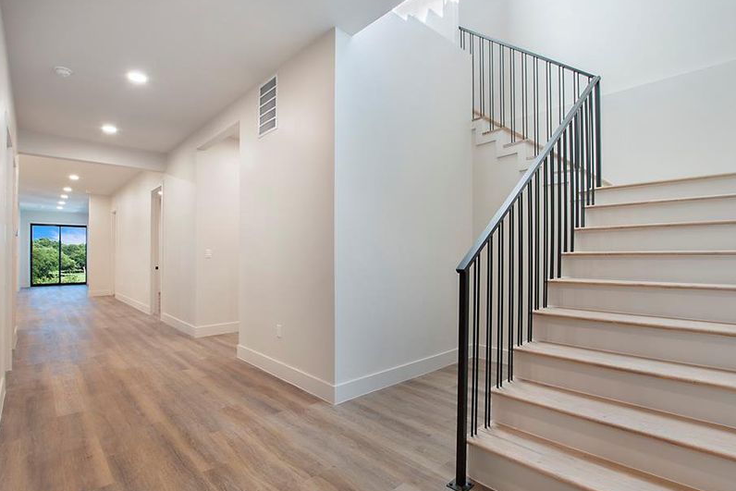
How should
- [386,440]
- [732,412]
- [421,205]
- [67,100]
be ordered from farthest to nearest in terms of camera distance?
[67,100] → [421,205] → [386,440] → [732,412]

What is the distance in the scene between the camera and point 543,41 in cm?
515

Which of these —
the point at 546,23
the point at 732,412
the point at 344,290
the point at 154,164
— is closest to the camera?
the point at 732,412

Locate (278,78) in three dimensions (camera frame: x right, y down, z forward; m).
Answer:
(-0.82, -1.54, 3.59)

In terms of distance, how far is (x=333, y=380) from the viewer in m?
2.90

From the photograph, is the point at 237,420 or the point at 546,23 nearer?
the point at 237,420

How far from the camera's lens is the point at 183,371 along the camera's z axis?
12.3 feet

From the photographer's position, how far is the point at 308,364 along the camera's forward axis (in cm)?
315

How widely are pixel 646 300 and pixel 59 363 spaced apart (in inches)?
208

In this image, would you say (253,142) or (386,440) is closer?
(386,440)

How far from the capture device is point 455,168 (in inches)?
159

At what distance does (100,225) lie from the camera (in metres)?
10.9

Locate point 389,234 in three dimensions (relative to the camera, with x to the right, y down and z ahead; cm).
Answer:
(20, -9, 334)

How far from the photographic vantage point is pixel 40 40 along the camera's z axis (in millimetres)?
3161

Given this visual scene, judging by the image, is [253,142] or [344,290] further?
[253,142]

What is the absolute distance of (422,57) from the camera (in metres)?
3.75

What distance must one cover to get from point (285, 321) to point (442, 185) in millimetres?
2036

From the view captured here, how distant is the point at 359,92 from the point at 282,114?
81 centimetres

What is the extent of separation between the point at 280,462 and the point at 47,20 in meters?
3.47

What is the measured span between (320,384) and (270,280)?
1146 mm

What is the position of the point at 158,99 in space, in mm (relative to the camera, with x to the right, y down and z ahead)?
(-2249, -1569, 4249)

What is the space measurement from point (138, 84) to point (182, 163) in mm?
1943

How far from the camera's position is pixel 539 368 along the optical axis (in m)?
2.05
